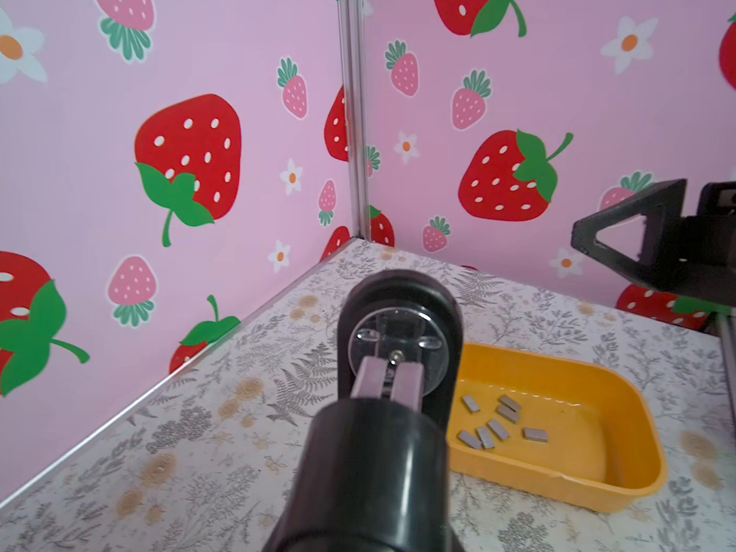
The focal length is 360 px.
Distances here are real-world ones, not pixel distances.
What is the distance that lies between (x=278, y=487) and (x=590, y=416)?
0.41 m

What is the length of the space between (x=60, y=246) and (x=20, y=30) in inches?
8.05

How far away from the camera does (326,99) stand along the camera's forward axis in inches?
29.77

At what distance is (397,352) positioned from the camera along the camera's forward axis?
96 millimetres

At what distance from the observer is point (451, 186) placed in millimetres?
782

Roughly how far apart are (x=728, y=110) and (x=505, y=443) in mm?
521

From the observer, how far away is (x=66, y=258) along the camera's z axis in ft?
1.43

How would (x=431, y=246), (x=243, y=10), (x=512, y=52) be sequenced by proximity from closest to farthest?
(x=243, y=10)
(x=512, y=52)
(x=431, y=246)

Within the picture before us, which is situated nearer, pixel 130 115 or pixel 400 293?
pixel 400 293

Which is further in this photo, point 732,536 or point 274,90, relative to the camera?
point 274,90

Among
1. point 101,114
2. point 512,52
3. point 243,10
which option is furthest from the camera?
point 512,52

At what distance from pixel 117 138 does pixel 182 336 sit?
0.945ft

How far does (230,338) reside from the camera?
24.63 inches

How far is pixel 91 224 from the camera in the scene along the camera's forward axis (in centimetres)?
45.3

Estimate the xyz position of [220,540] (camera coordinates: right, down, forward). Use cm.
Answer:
(-15.9, 26.7, 36.2)

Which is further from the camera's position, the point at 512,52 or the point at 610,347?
the point at 512,52

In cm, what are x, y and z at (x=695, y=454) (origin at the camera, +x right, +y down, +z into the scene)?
(39.9, 20.3, 42.1)

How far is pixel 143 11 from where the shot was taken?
456 mm

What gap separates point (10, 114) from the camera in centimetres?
37.4

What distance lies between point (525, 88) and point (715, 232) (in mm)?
491

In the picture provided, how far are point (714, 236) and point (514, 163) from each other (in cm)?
50.3

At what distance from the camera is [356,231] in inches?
37.67

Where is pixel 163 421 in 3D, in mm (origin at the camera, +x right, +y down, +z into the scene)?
(-290, 194, 488)
